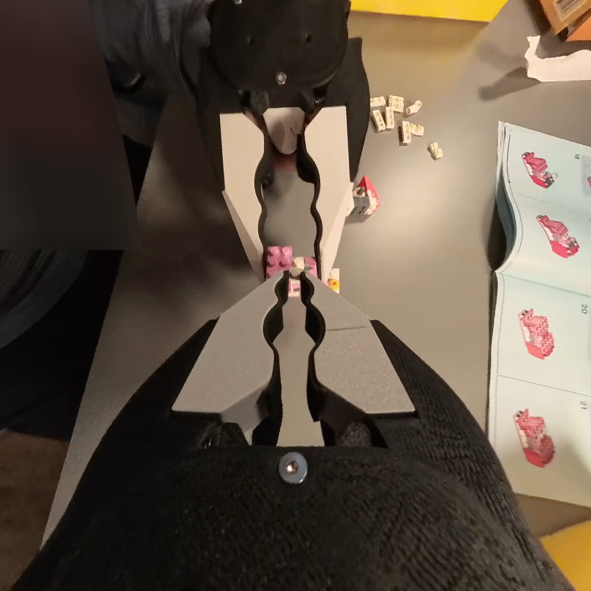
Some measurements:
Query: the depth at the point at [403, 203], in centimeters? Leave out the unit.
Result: 25.7
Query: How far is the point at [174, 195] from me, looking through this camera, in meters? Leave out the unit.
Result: 0.230
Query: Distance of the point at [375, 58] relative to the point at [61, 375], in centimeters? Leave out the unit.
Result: 49.7
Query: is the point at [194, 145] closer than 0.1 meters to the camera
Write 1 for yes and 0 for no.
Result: 0
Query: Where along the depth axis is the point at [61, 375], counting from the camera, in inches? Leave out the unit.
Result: 10.3
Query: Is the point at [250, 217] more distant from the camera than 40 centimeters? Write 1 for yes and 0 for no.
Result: 0
